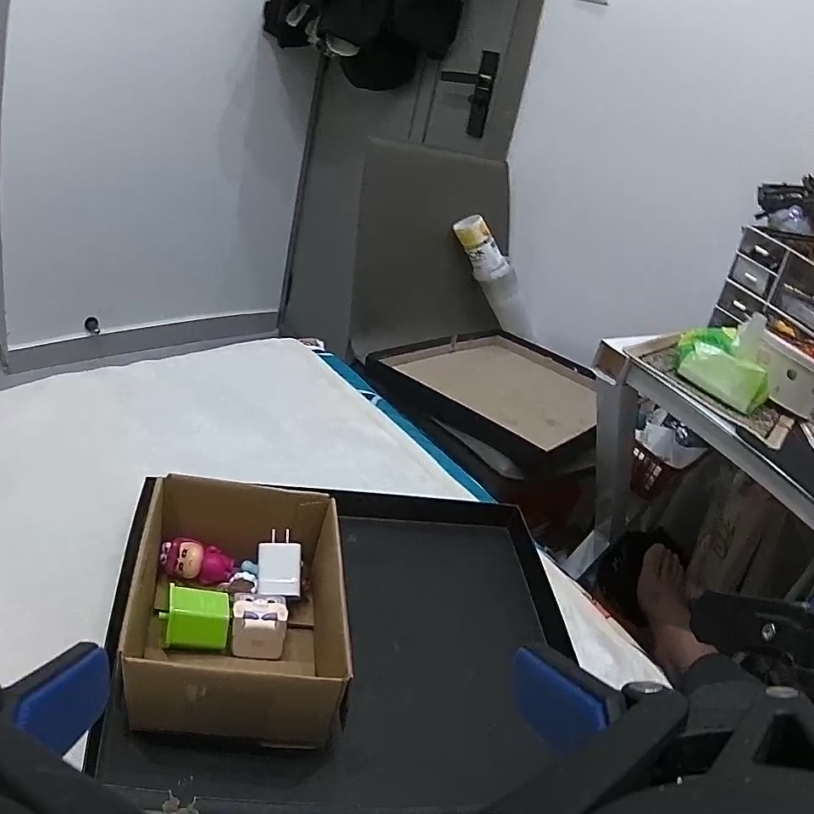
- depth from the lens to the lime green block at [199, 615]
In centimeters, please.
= 47.8
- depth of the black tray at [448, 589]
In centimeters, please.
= 61.6
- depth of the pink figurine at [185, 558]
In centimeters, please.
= 54.1
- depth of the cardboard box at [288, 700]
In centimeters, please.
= 40.6
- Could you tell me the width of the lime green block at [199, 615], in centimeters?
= 5.0
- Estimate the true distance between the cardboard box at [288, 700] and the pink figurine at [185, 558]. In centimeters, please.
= 18.4
